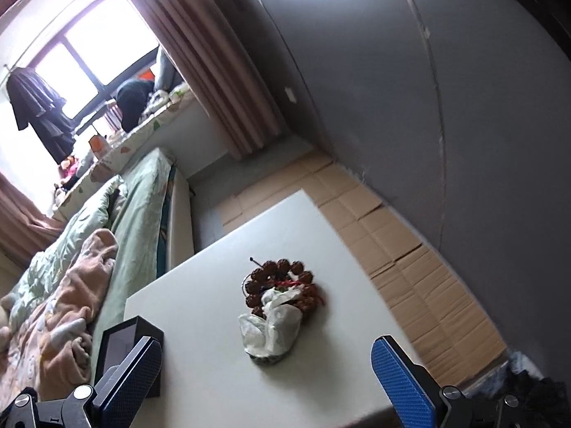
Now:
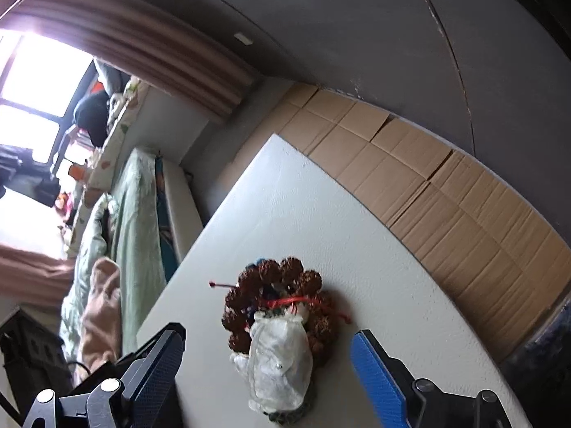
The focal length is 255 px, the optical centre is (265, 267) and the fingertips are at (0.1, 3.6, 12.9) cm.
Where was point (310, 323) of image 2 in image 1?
[301, 298]
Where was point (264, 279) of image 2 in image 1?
[279, 268]
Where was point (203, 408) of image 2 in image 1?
[189, 356]
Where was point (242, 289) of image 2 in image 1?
[264, 271]
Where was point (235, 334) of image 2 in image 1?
[252, 295]
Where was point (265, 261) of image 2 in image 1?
[282, 259]
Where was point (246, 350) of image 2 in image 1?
[257, 306]
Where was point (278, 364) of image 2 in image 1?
[275, 322]
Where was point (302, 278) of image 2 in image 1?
[303, 273]
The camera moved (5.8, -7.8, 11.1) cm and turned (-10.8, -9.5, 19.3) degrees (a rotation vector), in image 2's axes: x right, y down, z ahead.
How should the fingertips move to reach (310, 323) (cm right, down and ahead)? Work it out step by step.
In image 1: (301, 298)
Lens distortion: small
Corrected for the turn = (301, 298) rotated by (10.8, 9.5, -19.3) degrees = (345, 229)
Shift in y = 229 - 323 = -94 px
Pixels from centre = 229 - 267 = -38 px
Depth = (focal length × move down - pixels from centre × move ahead) / shift = (255 × (-7.8) - (-38) × 11.1) / (-94) = (-1989 - (-421.8)) / (-94) = -1567.2 / (-94) = 16.7 cm
Right of the camera ≈ 3.1 cm
Down from the camera ≈ 3.8 cm
From the fingertips = (right, down, depth) - fingertips = (3.1, 3.8, 16.7) - (0.1, 3.6, 12.9) = (3.0, 0.2, 3.8) cm
Is that point where the fingertips would close? no
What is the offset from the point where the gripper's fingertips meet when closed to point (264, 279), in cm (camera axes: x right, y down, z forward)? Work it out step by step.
In image 1: (279, 268)
Lens distortion: small
Corrected for the turn = (279, 268) rotated by (10.8, 9.5, -19.3) degrees = (313, 207)
Shift in y = 207 - 279 = -72 px
Pixels from centre = 207 - 267 = -60 px
Depth = (focal length × move down - pixels from centre × move ahead) / shift = (255 × (-7.8) - (-60) × 11.1) / (-72) = (-1989 - (-666)) / (-72) = -1323 / (-72) = 18.4 cm
Right of the camera = (x - centre x) × depth / focal length = (264 - 265) × 18.4 / 255 = -0.1 cm
Down from the camera = (y - centre y) × depth / focal length = (279 - 267) × 18.4 / 255 = 0.9 cm
From the fingertips = (right, down, depth) - fingertips = (-0.1, 0.9, 18.4) - (0.1, 3.6, 12.9) = (-0.2, -2.7, 5.5) cm
Is that point where the fingertips would close? no
